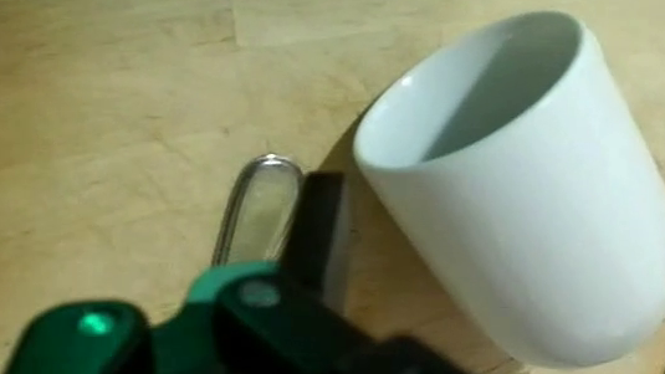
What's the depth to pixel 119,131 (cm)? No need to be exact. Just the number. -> 28
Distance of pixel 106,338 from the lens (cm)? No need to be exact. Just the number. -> 11
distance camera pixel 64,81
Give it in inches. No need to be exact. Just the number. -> 11
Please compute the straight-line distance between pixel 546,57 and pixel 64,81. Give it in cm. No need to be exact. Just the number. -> 15
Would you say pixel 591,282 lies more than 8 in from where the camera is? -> Yep
